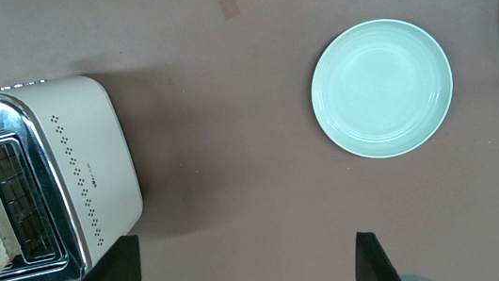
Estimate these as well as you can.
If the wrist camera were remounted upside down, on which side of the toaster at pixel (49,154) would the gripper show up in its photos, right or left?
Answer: Left.
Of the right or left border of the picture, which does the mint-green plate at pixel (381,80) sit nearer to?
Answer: Right.
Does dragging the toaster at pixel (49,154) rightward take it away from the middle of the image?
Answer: No.
